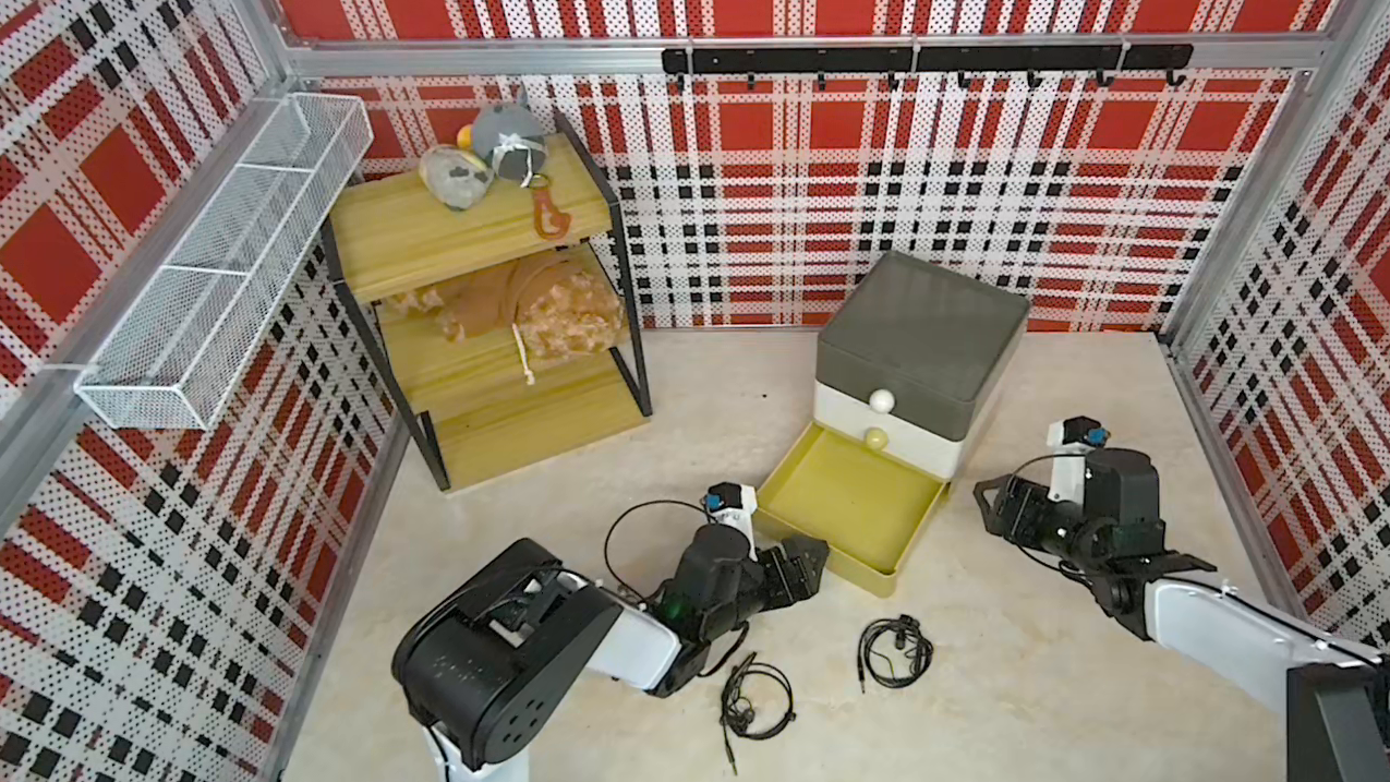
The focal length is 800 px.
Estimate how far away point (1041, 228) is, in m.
1.148
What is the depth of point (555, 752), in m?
0.871
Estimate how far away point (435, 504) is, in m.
1.051
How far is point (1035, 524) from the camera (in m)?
0.824
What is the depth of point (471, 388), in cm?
95.2
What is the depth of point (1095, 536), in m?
0.729
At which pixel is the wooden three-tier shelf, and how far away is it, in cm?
(498, 340), 96.8 cm
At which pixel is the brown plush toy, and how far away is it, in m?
(559, 305), 0.899 m
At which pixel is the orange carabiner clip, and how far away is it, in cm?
(560, 226), 86.8 cm
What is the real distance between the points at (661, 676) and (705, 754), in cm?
19.1
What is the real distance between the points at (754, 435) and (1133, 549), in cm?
54.0
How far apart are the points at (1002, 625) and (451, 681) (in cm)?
65.8
